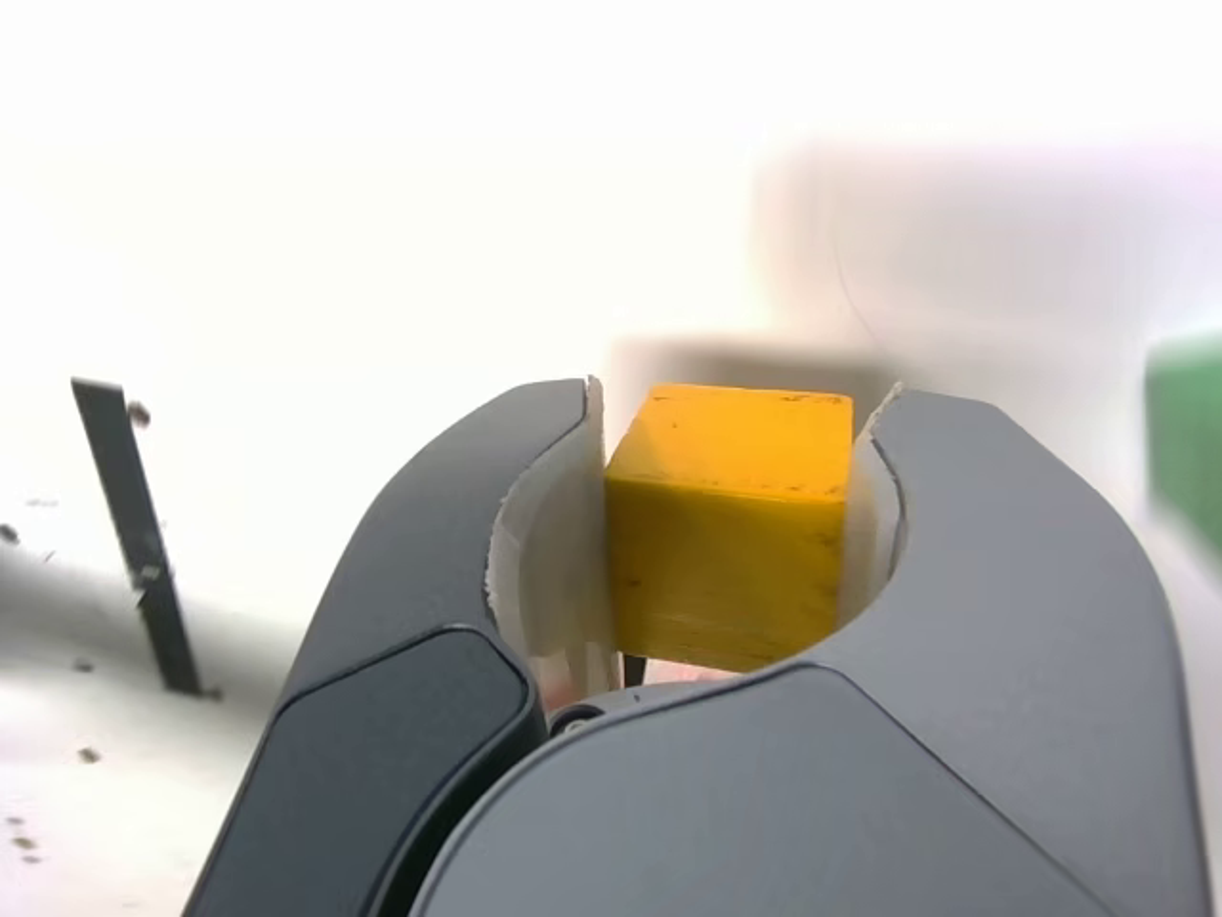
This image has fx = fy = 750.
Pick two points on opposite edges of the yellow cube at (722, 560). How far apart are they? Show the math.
True size: about 5.1 cm
Edges: (716, 666), (732, 388)
Size in the image = sqrt((732 - 716)^2 + (666 - 388)^2) = 278 px
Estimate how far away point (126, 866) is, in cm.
41.1
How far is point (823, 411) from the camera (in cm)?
13.4
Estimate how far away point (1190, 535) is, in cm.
20.5
